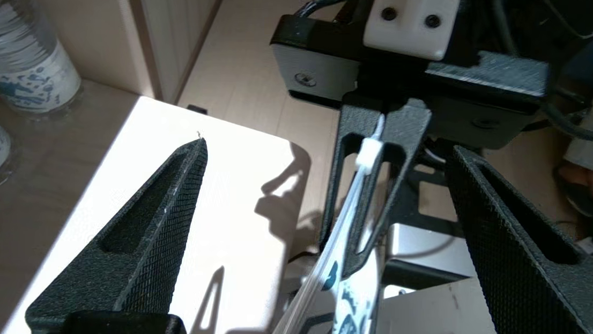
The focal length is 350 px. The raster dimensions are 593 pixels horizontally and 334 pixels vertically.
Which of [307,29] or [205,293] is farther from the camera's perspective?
[205,293]

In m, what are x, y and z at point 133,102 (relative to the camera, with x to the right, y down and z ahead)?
(-0.180, -0.071, 0.383)

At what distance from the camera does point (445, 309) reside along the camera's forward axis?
11.35 inches

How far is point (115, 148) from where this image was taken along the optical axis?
0.355 m

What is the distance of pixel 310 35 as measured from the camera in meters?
0.134

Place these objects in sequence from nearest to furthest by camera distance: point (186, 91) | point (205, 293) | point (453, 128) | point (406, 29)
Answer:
1. point (406, 29)
2. point (453, 128)
3. point (205, 293)
4. point (186, 91)

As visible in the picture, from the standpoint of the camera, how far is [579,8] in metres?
0.309

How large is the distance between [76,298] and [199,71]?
122.1cm

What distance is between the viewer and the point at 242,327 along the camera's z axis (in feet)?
1.011

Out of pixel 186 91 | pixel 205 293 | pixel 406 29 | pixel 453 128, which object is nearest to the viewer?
pixel 406 29

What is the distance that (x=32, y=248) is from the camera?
30.2 centimetres

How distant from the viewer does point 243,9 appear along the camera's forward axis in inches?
55.55

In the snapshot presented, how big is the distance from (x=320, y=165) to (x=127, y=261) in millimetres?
1139

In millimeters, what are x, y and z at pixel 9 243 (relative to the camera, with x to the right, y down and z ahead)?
(-249, 66, 301)

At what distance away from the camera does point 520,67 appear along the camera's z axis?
12.3 cm

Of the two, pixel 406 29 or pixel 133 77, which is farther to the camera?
pixel 133 77

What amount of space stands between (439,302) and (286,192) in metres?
0.178

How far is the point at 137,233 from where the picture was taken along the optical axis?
0.082m

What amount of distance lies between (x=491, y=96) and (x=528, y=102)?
13 millimetres

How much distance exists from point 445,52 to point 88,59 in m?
0.350

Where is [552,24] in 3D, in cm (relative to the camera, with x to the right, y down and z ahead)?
(24.4, -13.6, 32.6)

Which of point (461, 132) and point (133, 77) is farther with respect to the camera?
point (133, 77)

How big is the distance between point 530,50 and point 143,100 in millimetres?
410
